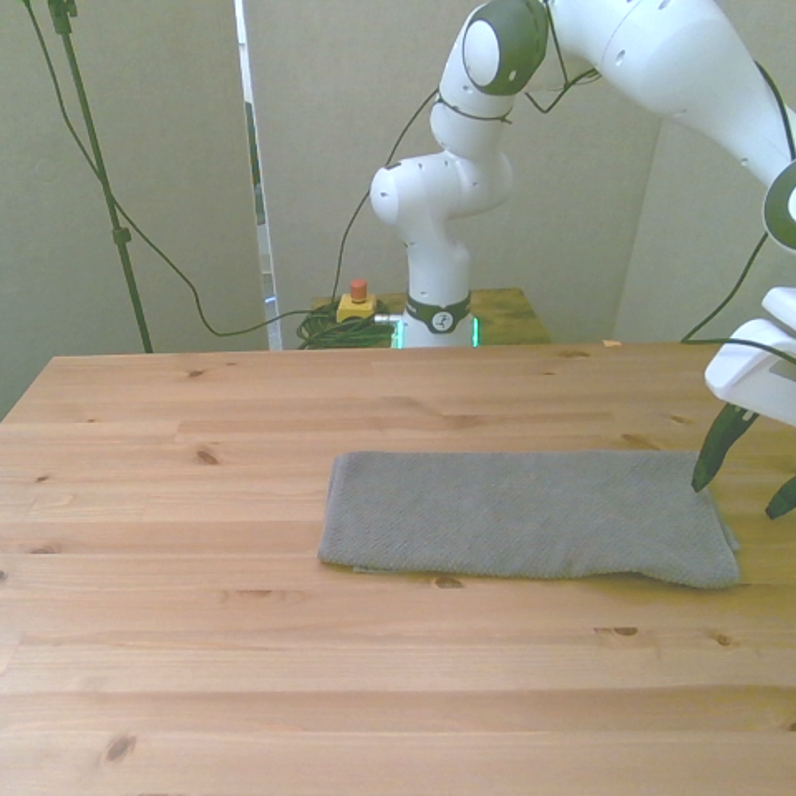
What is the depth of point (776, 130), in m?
0.66
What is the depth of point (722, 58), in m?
0.62
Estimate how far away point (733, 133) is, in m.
0.68
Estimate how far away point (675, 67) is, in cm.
62.5
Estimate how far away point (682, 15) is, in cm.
60.9
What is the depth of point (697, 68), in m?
0.62
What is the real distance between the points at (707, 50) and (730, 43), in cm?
2.5
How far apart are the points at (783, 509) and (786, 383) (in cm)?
14.7
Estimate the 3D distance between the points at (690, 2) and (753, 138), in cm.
15.5
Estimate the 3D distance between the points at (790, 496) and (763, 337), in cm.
18.8
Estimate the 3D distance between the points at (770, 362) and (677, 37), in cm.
31.9
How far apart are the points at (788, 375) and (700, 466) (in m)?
0.12
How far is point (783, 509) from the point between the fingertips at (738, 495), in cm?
4.2
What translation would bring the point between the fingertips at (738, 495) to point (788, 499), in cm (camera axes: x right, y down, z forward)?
4.2, 0.3, -1.1
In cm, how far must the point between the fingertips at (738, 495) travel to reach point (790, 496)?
4.5
